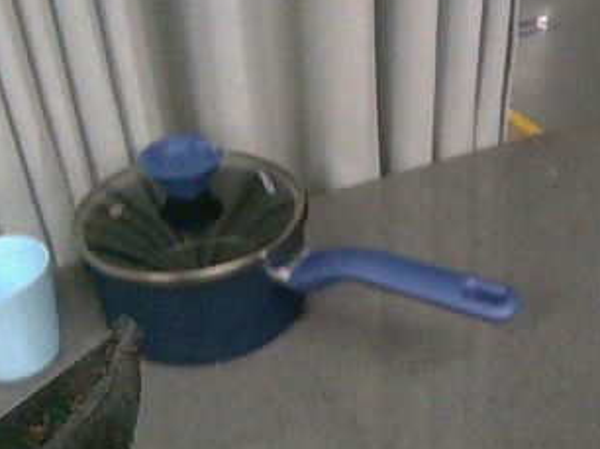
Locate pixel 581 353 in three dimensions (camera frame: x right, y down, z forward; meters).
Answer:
(0.205, 0.095, 0.555)

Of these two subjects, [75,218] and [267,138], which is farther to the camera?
[267,138]

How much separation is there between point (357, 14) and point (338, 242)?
0.20 meters

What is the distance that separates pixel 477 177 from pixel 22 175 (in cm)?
41.5

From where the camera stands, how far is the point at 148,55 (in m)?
0.64

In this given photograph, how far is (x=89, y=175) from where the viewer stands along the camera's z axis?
663 millimetres

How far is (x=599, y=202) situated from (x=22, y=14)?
0.52 metres

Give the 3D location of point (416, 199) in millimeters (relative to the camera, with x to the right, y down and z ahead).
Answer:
(112, -25, 743)

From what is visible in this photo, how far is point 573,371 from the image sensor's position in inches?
21.37

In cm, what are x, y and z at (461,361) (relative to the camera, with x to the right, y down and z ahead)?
(11.7, 9.9, 55.9)

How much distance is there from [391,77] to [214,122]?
177 millimetres

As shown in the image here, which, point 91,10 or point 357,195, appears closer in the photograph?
point 91,10

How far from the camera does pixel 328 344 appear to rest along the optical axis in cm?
58.6

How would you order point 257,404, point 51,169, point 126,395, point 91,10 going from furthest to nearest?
1. point 51,169
2. point 91,10
3. point 257,404
4. point 126,395

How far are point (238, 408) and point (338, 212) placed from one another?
0.25 metres

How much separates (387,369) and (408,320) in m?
0.05

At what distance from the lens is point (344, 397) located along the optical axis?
54.1 centimetres

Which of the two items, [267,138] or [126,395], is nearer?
[126,395]

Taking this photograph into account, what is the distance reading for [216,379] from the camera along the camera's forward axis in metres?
0.56

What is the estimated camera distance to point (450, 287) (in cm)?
48.0

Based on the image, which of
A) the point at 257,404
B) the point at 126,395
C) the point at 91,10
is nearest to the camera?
the point at 126,395

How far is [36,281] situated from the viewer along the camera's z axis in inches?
21.40

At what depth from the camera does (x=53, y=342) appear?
585 mm
